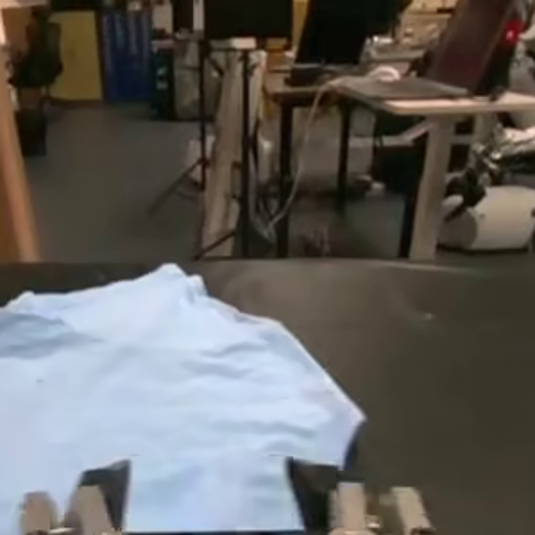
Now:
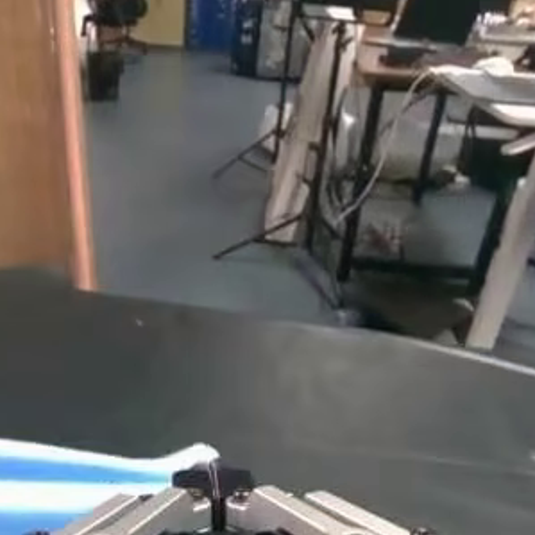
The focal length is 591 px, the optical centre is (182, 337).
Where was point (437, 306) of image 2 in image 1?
hidden
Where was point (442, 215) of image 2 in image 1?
[364, 219]
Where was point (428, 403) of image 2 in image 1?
[343, 294]
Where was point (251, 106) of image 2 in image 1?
[174, 144]
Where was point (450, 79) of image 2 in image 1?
[346, 87]
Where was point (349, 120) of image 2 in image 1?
[267, 145]
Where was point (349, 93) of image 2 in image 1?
[264, 122]
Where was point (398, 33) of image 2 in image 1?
[298, 60]
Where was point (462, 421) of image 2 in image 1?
[370, 301]
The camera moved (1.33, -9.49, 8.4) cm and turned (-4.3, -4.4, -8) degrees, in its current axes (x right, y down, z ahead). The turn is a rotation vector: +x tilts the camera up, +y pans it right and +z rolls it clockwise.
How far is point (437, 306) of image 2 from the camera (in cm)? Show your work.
Match in image 1: hidden, so can't triangulate
Estimated depth ≈ 207.3 cm
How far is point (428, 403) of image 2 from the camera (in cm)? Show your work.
Match in image 1: (343, 294)
Lens distortion: small
Without the rotation = (343, 294) rotated by (4.3, 4.4, 8) degrees = (402, 274)
Disparity in y = 274 − 403 = -129 px
Pixels from centre = 274 − 337 = -63 px
Depth = (focal length × move down − pixels from centre × move ahead) / disparity = (591 × (-9.49) − (-63) × 8.4) / (-129) = (-5608.59 − (-529.2)) / (-129) = -5079.39 / (-129) = 39.4 cm
